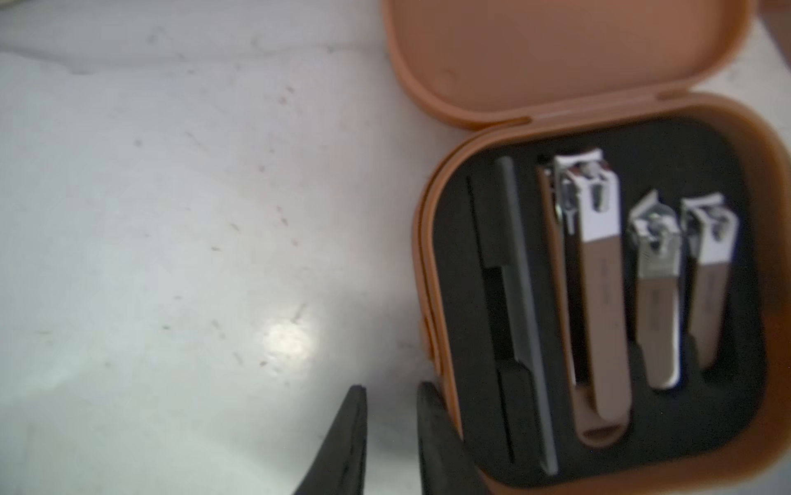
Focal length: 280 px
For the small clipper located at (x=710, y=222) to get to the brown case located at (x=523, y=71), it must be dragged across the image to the left.
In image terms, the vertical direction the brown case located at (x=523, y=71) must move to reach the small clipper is down.
